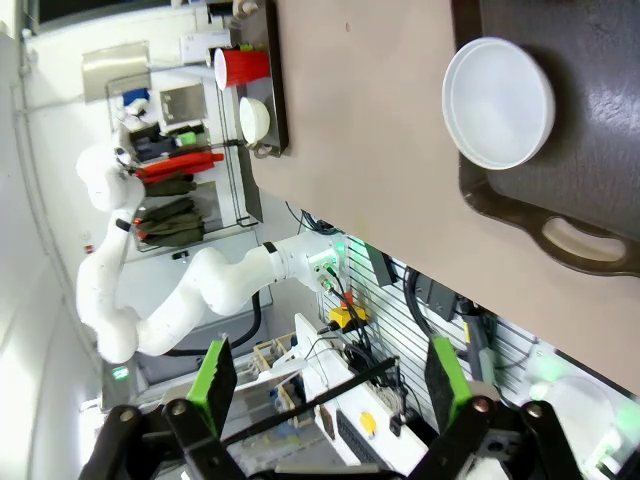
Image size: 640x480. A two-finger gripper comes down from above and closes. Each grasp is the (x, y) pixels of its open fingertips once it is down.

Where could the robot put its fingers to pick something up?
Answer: [[520, 77], [563, 52]]

